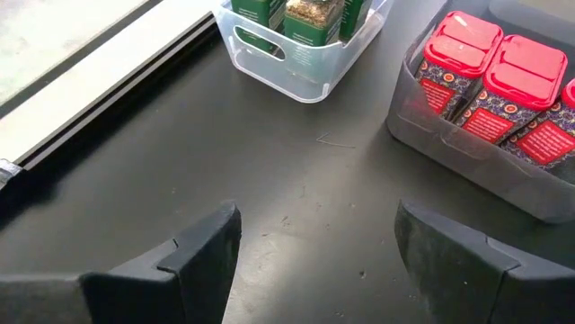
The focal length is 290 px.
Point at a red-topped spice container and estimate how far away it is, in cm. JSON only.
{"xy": [462, 45], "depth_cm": 22.6}
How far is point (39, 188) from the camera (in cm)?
26.8
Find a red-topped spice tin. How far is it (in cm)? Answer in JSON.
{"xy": [542, 143], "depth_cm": 23.7}
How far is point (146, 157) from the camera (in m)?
0.284
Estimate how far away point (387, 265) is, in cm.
23.5
